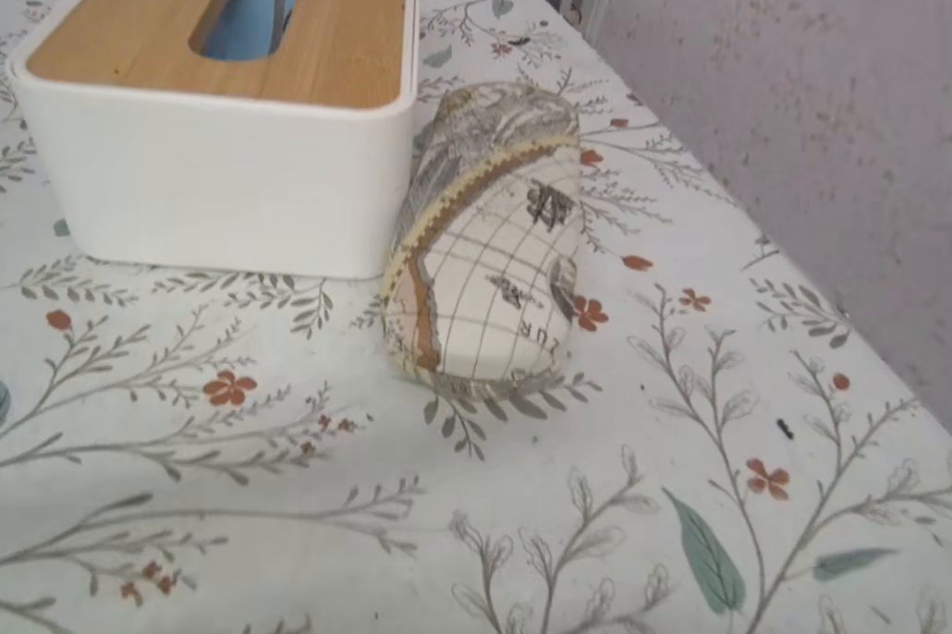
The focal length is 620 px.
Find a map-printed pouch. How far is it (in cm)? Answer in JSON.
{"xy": [484, 266], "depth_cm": 18.6}
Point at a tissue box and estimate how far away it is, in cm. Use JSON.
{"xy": [222, 178], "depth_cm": 19.8}
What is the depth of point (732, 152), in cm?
38.1
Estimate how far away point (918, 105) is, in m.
0.28
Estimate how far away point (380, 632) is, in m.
0.15
